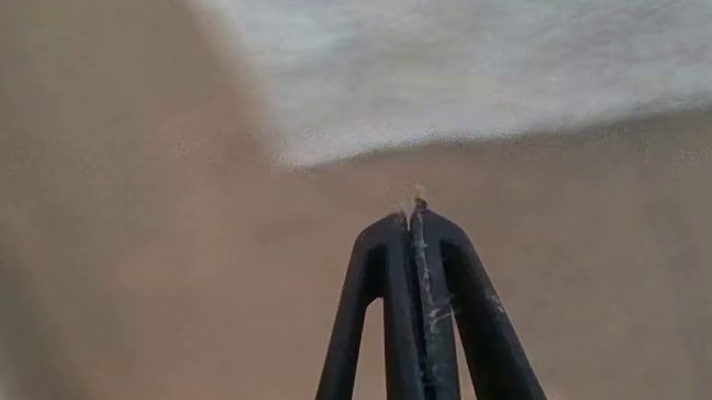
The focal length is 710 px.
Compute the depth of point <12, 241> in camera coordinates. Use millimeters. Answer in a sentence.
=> The camera sees point <12, 241> at a depth of 613 millimeters.
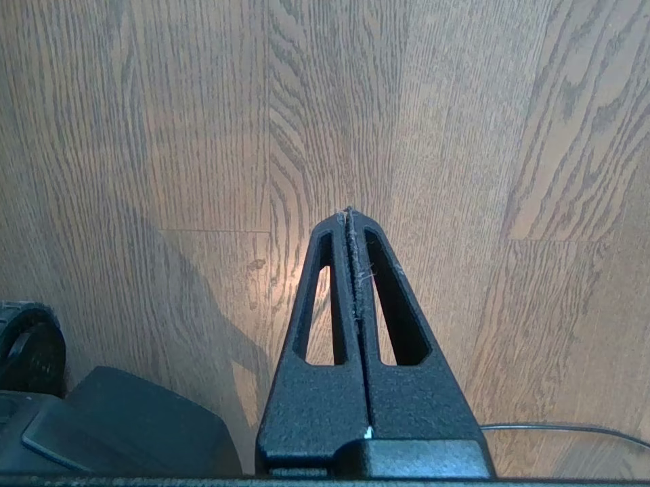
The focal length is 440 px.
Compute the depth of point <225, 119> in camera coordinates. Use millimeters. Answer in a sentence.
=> The camera sees point <225, 119> at a depth of 422 millimeters.
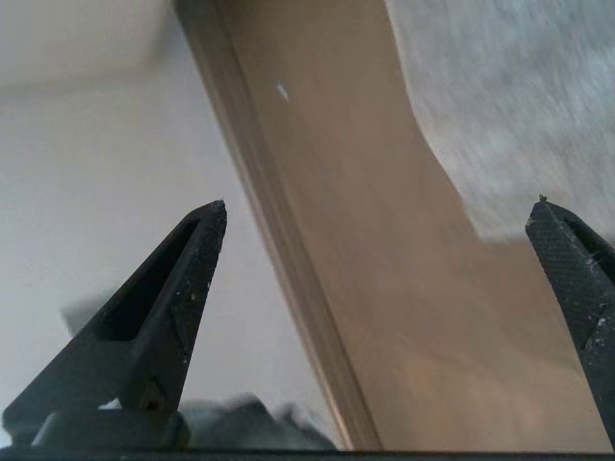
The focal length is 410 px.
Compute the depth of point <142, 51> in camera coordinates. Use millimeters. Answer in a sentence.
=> The camera sees point <142, 51> at a depth of 624 millimeters.
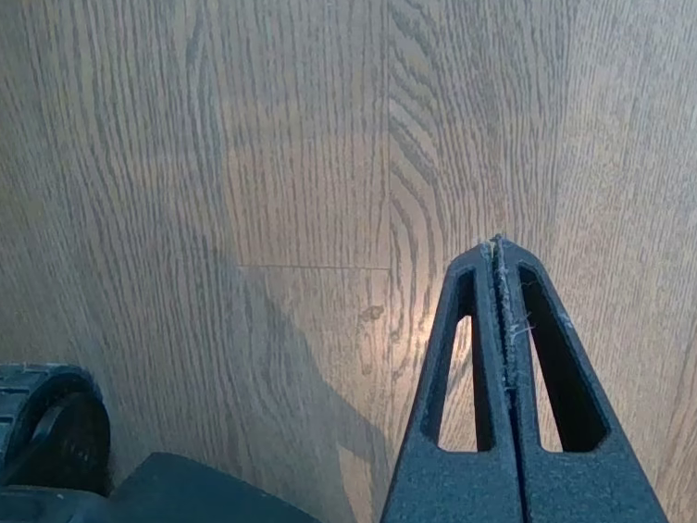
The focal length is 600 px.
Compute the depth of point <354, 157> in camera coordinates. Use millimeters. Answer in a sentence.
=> The camera sees point <354, 157> at a depth of 445 millimeters.
